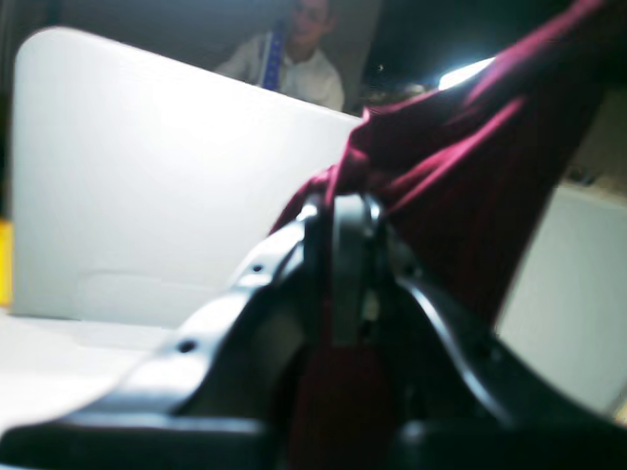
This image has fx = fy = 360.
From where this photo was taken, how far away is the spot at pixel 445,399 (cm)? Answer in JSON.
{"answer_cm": 6.3}
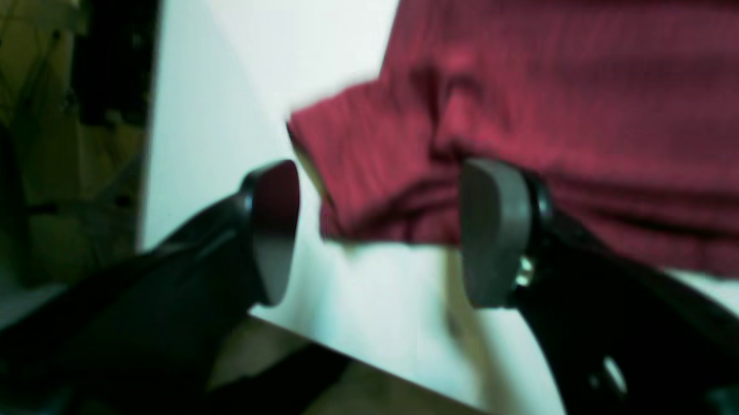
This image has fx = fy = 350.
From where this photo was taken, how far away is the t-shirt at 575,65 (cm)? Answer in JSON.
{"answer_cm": 13.3}
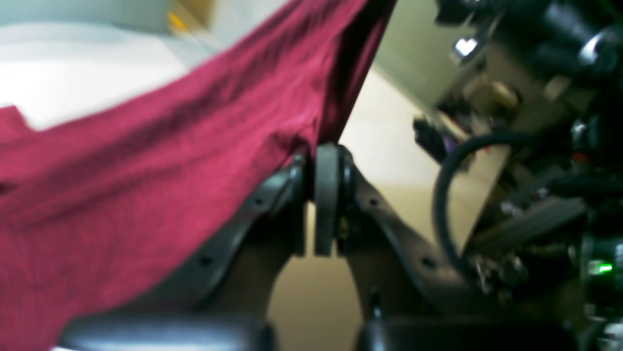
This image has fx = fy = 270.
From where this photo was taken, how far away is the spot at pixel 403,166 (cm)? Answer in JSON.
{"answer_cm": 58.5}
